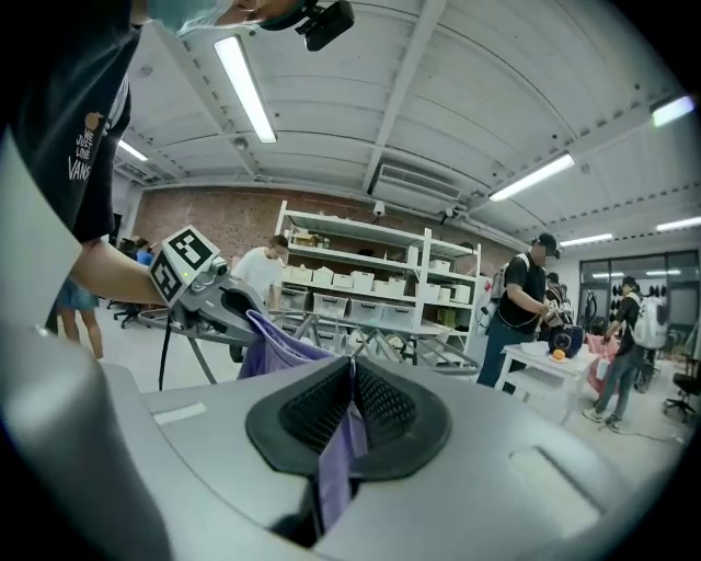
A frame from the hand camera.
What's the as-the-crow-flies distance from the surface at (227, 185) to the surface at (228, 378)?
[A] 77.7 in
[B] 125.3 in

[B] 125.3 in

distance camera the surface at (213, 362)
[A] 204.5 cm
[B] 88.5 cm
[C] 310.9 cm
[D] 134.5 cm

[D] 134.5 cm

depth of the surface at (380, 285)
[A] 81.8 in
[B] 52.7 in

[A] 81.8 in

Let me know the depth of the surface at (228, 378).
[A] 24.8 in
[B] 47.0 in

[B] 47.0 in

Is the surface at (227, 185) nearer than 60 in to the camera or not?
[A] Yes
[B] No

[B] No

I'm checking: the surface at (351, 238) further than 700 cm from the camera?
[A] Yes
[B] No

[B] No

